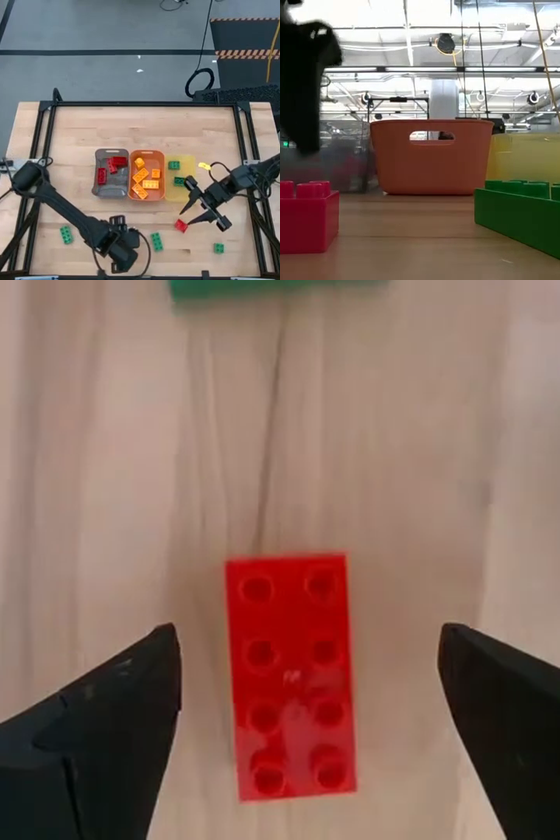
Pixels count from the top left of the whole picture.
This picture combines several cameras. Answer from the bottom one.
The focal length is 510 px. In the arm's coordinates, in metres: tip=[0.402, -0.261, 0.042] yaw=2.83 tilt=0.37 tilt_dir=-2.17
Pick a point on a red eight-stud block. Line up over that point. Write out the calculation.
Red eight-stud block: pixel (290, 675)
Spot straight below the gripper: (297, 642)
Error right in the image ≈ -0.002 m
Error up in the image ≈ -0.008 m
Image right, in the arm's axes = (cos(yaw), sin(yaw)) = (cos(2.83), sin(2.83)) = (-0.952, 0.307)
Image up, in the arm's axes = (-sin(yaw), cos(yaw)) = (-0.307, -0.952)
Move = error right × image right + error up × image up = -0.002 × (-0.952, 0.307) + (-0.008) × (-0.307, -0.952) = (0.004, 0.007) m
New position = tip + move = (0.402, -0.261) + (0.004, 0.007) = (0.406, -0.254) m
Length of the move = √(0.004² + 0.007²) = 0.008 m
Lined up already (within 0.02 m)? 0.008 < 0.02, so yes
